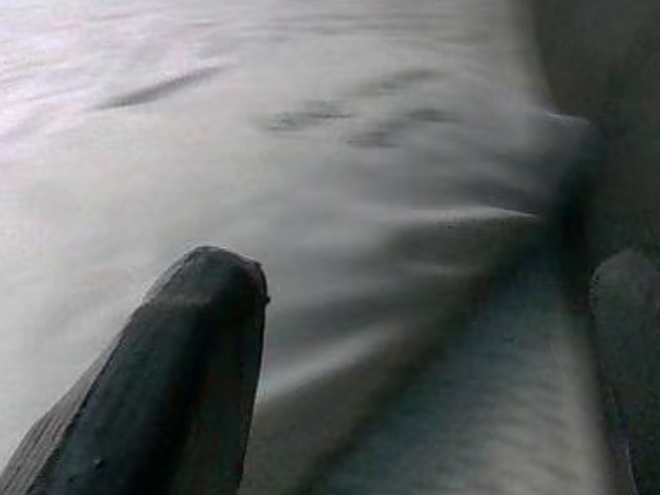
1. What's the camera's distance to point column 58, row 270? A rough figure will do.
39 cm
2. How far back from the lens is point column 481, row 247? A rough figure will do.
50 cm
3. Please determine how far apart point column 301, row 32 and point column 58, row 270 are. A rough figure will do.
70 cm
